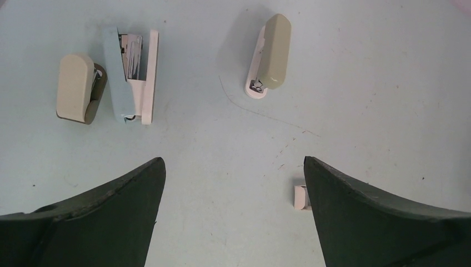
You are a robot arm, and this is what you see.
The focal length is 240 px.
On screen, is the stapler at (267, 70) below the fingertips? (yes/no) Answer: No
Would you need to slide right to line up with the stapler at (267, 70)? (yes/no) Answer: Yes
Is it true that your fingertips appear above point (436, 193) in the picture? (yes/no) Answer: Yes
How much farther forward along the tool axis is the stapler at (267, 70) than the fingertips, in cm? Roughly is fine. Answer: 14
